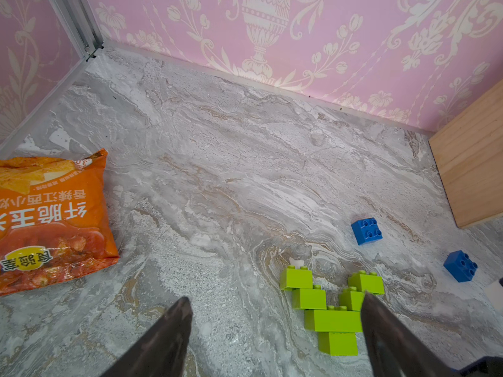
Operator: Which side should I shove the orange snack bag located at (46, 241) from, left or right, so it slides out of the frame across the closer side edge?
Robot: Right.
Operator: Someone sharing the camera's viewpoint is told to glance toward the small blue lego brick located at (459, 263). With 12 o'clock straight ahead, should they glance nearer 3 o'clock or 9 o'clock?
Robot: 3 o'clock.
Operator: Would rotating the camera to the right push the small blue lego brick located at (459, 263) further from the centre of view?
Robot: No.
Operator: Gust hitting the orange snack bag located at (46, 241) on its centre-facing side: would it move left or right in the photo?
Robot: Left.
